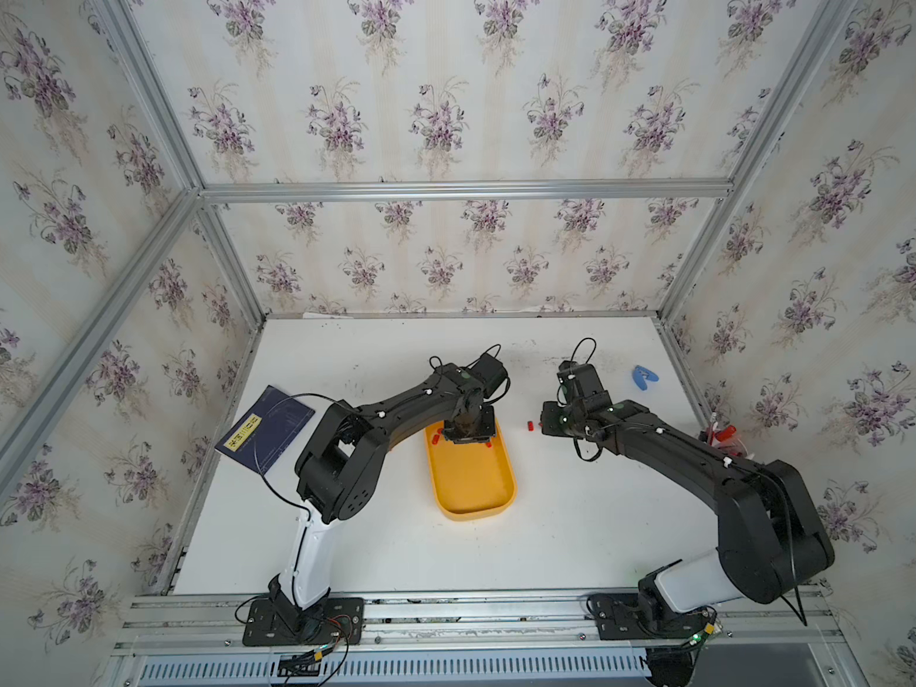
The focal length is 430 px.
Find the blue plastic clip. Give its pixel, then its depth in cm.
(641, 374), 108.2 cm
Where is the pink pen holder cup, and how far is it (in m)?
(724, 436), 0.861 m
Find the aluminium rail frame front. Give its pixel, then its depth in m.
(533, 625), 0.749 m
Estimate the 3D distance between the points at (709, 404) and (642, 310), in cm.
32.9
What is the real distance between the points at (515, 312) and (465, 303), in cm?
15.4
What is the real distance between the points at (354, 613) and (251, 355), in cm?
74.6
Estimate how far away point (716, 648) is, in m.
0.718
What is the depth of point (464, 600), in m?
0.780
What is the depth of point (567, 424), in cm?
77.3
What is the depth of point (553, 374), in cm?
110.4
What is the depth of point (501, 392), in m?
0.800
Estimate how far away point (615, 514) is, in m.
0.872
